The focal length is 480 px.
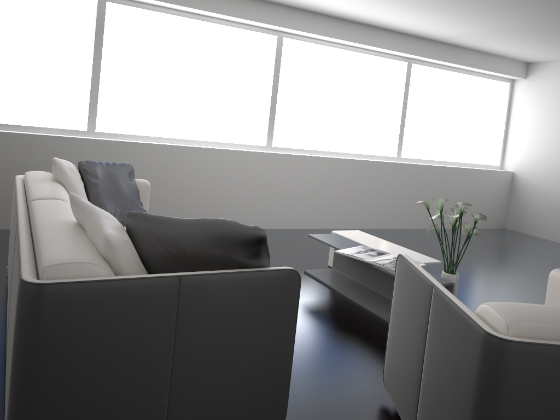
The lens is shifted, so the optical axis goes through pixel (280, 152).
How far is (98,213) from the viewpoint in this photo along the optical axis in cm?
173

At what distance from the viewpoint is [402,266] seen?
2085 millimetres

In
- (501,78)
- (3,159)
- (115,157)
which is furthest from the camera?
(501,78)

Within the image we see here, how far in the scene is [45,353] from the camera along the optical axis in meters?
1.35

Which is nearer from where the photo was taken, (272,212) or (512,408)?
(512,408)

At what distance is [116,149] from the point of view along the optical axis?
4.66 meters

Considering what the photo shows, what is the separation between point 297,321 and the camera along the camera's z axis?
115 inches

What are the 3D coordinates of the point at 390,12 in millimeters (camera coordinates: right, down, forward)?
(1176, -1486, 5113)

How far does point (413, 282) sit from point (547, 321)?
62cm

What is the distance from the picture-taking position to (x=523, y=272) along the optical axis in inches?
186

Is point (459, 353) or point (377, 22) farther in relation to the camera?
point (377, 22)

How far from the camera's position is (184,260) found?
5.63 feet

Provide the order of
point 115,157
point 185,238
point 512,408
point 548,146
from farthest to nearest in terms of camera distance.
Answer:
point 548,146
point 115,157
point 185,238
point 512,408

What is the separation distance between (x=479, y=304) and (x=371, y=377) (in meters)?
1.63

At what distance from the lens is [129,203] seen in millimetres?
3373

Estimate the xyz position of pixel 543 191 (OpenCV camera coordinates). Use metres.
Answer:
(3.73, 0.55, 6.81)

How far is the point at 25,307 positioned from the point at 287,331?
872 mm

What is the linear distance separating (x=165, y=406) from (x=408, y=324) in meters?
0.97

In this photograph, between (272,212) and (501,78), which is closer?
(272,212)

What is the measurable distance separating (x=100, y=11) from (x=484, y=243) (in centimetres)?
513

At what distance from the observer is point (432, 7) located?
4.78 m

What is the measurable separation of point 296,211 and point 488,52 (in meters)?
3.59

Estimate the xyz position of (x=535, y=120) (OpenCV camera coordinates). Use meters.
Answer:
(3.71, -0.46, 7.00)
